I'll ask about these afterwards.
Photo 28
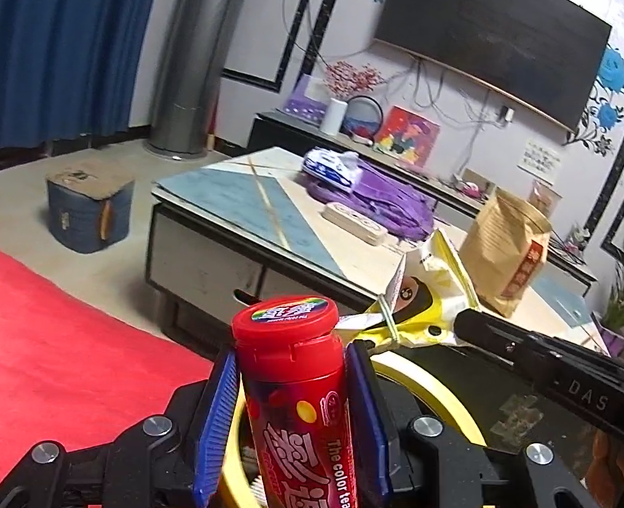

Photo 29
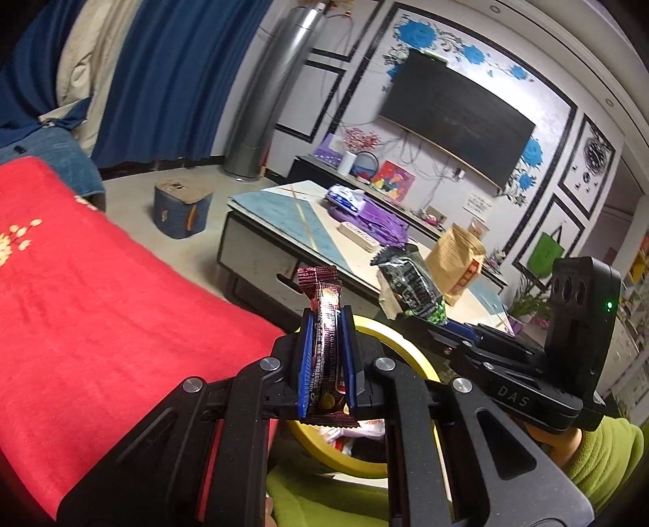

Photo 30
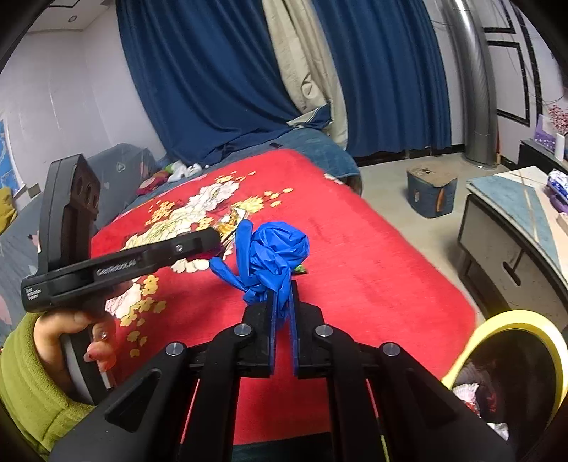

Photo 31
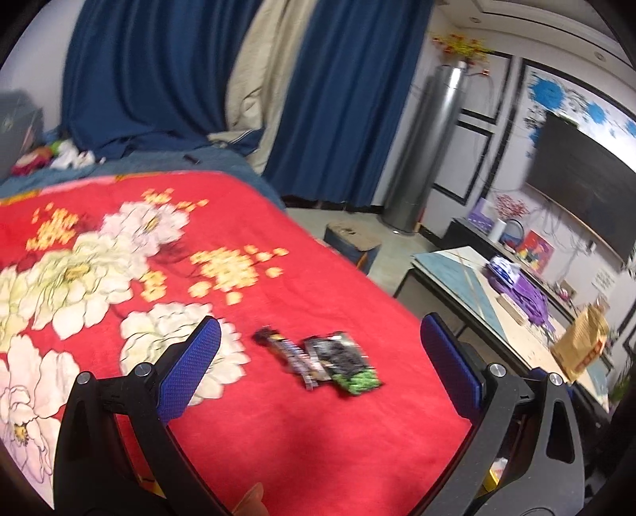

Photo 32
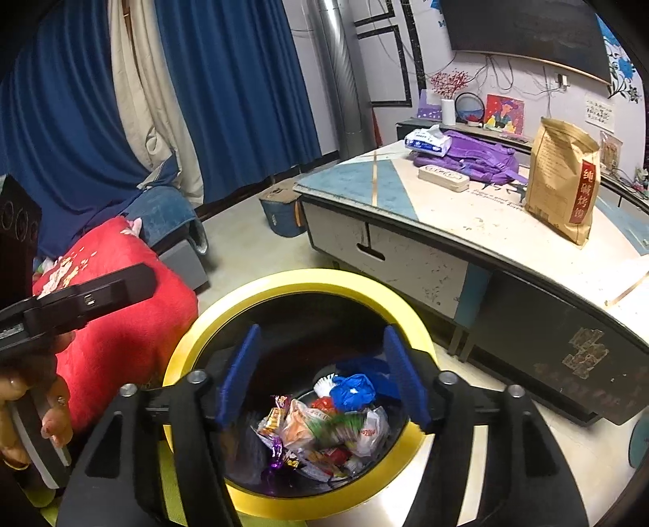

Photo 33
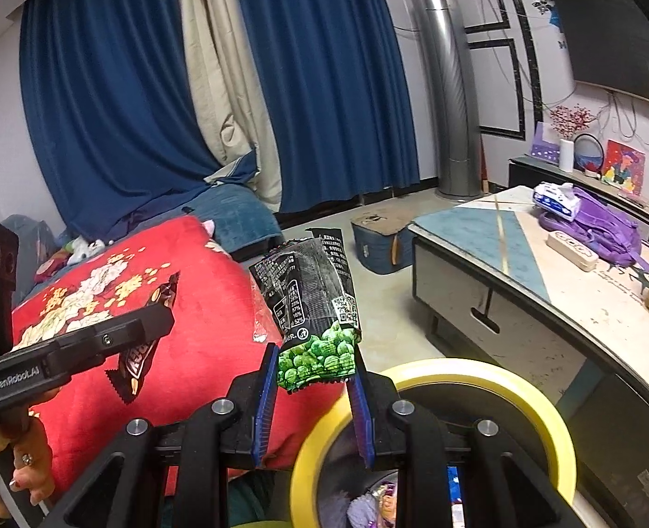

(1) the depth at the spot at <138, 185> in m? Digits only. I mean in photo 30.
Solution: 1.44
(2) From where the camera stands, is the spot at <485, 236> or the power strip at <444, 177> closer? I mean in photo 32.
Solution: spot at <485, 236>
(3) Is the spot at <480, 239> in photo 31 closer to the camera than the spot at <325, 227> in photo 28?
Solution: no
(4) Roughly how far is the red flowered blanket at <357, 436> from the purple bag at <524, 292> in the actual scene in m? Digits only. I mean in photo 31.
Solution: 1.11
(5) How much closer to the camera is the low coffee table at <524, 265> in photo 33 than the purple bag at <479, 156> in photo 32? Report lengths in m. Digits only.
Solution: 0.10
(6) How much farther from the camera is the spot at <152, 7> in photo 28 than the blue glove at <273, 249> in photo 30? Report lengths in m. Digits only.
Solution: 1.63
